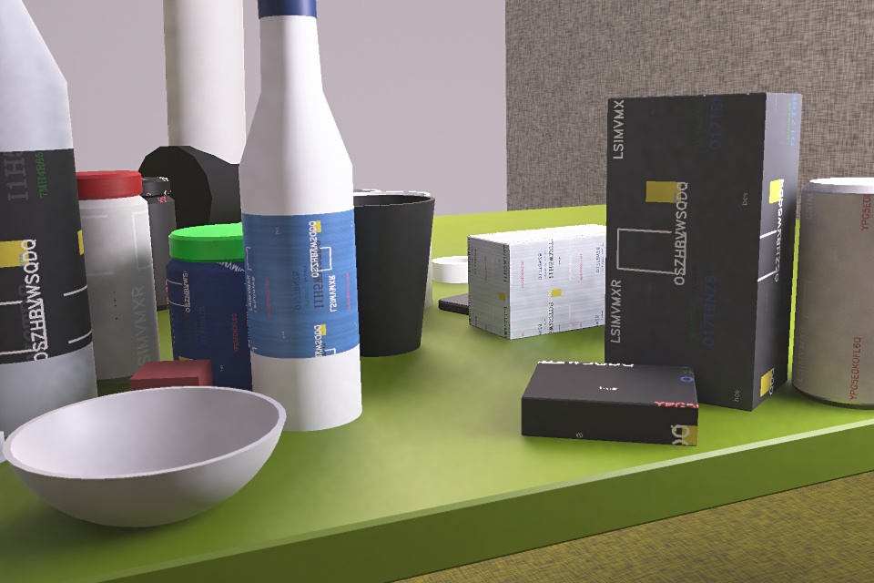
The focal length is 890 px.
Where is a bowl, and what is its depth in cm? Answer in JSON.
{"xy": [145, 446], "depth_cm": 42.4}
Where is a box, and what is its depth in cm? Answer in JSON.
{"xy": [537, 281], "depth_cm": 65.8}
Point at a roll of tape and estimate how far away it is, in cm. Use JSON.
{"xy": [451, 270], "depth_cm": 88.8}
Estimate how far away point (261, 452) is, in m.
0.363
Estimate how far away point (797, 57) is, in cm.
381.4
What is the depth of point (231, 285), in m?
0.512
